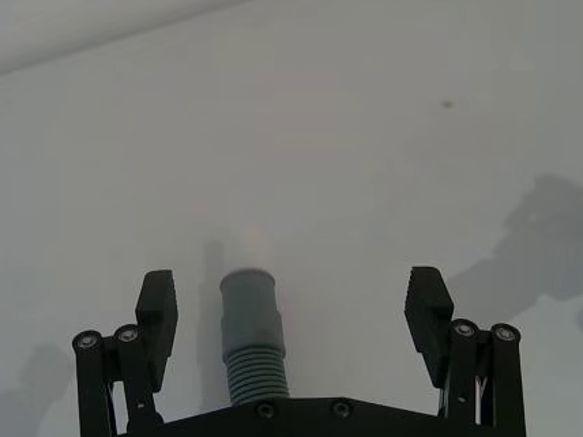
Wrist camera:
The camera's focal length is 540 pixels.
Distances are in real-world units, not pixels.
Distance, the spot at <123, 223> to the spot at <436, 31>?
Answer:
26 cm
What depth would a depth sensor at the camera report for the spot at <123, 223>?
Answer:
30 cm
Along the viewing direction, how far away is the spot at <427, 321>?
Answer:
16 cm
What is the depth value of the spot at <442, 270>?
Answer:
27 cm
How far is the spot at <407, 422> from the spot at <172, 8>?
Answer:
38 cm
